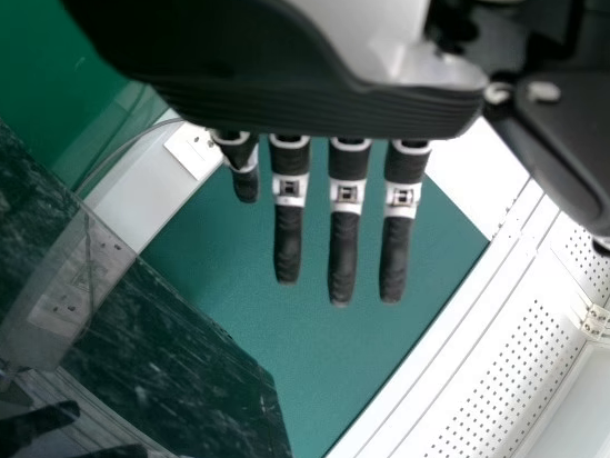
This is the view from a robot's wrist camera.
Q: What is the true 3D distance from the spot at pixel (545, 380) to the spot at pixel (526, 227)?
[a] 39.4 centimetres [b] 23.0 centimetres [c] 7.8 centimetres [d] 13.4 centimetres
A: [b] 23.0 centimetres
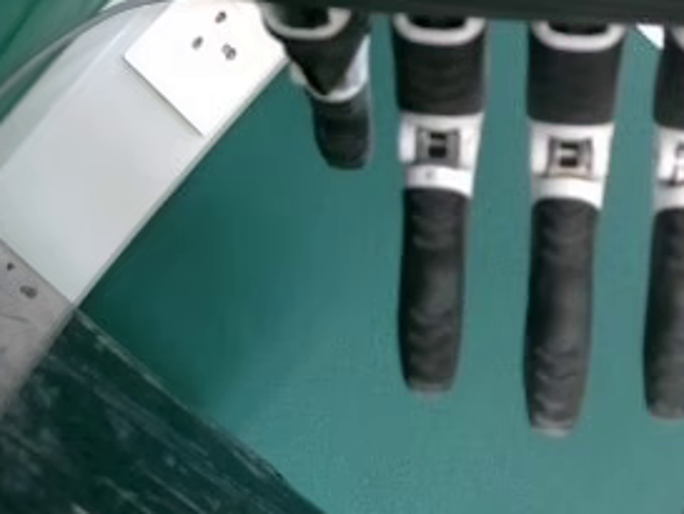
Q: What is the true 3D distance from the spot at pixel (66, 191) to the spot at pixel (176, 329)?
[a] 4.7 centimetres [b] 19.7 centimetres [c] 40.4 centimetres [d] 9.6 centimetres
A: [d] 9.6 centimetres
